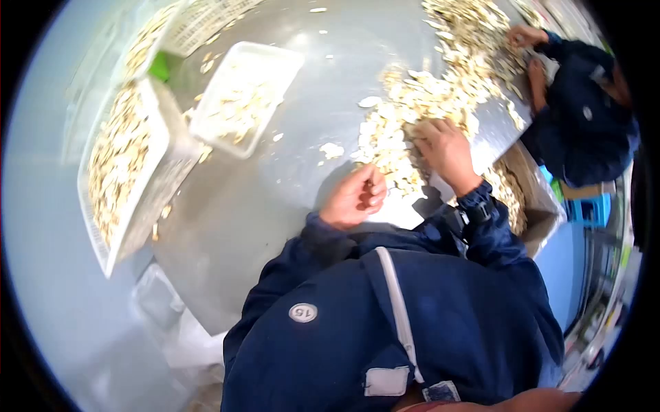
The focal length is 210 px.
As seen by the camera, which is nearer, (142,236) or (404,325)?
(404,325)

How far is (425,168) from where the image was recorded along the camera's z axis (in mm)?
391

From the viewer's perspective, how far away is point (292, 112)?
0.42 m

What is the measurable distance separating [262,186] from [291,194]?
68 mm

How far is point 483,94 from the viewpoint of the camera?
352 mm

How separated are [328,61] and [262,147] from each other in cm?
24.4

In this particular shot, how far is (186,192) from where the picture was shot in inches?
18.13

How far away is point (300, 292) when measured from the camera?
0.829 feet

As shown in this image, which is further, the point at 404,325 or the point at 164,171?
the point at 164,171

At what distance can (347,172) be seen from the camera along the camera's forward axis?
16.47 inches

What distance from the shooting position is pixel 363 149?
1.318 ft

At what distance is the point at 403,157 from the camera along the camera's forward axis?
15.11 inches

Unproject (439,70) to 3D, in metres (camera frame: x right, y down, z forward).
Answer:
(0.264, -0.294, 0.365)

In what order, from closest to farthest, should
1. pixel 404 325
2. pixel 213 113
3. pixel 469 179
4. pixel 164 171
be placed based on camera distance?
pixel 404 325, pixel 469 179, pixel 164 171, pixel 213 113

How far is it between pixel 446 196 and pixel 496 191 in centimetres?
41.2

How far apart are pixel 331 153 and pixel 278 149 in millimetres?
110

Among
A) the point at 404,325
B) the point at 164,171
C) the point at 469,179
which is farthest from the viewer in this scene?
the point at 164,171

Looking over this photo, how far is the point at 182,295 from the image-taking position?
0.49 m

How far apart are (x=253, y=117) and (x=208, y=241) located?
0.31 m

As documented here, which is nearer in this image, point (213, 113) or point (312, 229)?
point (312, 229)

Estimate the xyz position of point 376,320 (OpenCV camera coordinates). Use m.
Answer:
(0.050, 0.117, 0.176)

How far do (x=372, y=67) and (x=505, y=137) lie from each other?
1.203 feet

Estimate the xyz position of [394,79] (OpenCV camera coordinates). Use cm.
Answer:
(15.0, -25.6, 38.5)
